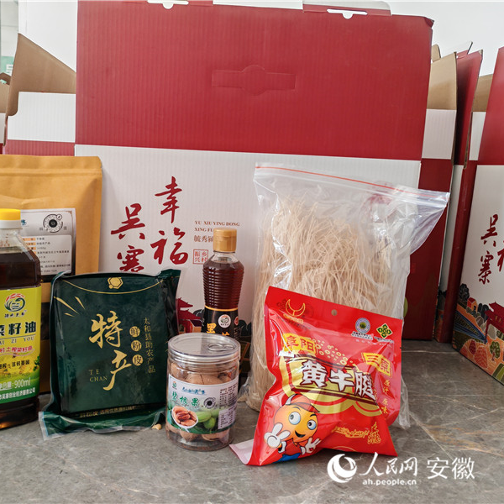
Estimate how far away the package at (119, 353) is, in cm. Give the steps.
Edges: (109, 272), (109, 432)
Real span ≈ 20.2 cm
Span in the image = 432 - 272 = 160 px
Focal length ≈ 520 px
Distance = focal length * real span / span in the image = 520 * 20.2 / 160 = 65.7 cm
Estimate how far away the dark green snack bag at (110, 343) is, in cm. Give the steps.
Edges: (109, 272), (109, 432)
Real span ≈ 20.2 cm
Span in the image = 432 - 272 = 160 px
Distance = focal length * real span / span in the image = 520 * 20.2 / 160 = 65.7 cm
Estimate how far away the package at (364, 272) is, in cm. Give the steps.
Edges: (256, 167), (256, 410)
Real span ≈ 33.8 cm
Span in the image = 410 - 167 = 243 px
Distance = focal length * real span / span in the image = 520 * 33.8 / 243 = 72.3 cm
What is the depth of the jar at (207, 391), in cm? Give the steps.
Edges: (204, 332), (198, 450)
Real span ≈ 14.3 cm
Span in the image = sqrt((204 - 198)^2 + (450 - 332)^2) = 118 px
Distance = focal length * real span / span in the image = 520 * 14.3 / 118 = 63.0 cm
